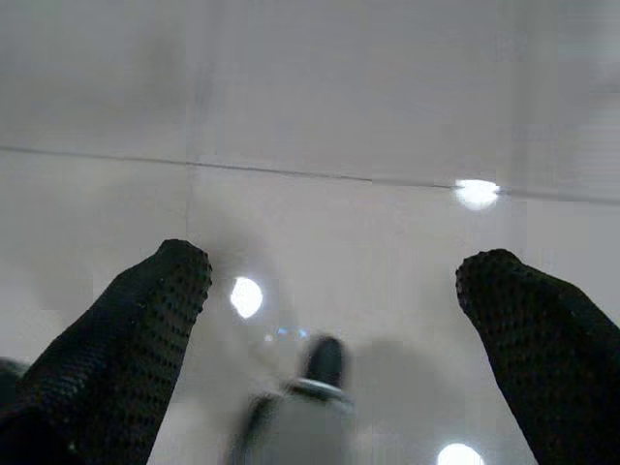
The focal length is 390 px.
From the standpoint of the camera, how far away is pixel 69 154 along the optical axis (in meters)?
0.77

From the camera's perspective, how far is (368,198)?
62.9 centimetres

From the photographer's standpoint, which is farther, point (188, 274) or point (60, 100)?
point (60, 100)

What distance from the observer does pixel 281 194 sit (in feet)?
2.10

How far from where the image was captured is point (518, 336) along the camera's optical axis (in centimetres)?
7.7

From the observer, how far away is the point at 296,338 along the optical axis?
0.61 meters

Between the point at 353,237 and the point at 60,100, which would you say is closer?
the point at 353,237

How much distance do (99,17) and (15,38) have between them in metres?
0.19

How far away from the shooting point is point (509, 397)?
0.261 feet

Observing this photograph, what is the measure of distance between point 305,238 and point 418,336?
231mm

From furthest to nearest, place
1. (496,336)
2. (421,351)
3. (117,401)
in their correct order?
1. (421,351)
2. (496,336)
3. (117,401)

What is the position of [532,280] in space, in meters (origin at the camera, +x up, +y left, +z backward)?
(-0.011, -0.047, -0.081)

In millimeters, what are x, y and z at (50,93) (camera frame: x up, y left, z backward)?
(282, 537, -802)

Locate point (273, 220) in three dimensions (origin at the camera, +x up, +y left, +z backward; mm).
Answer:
(14, 57, -636)

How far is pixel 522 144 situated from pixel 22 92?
0.98 m

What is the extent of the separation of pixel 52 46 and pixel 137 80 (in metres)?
0.22

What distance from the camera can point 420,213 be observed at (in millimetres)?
618

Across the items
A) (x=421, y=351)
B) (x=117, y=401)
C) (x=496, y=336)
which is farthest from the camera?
(x=421, y=351)

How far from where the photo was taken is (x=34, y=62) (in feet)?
2.67

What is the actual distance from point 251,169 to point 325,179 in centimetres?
12.6

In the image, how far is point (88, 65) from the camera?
2.619 ft

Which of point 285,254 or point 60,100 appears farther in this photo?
point 60,100

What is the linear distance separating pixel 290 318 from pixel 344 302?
89 millimetres
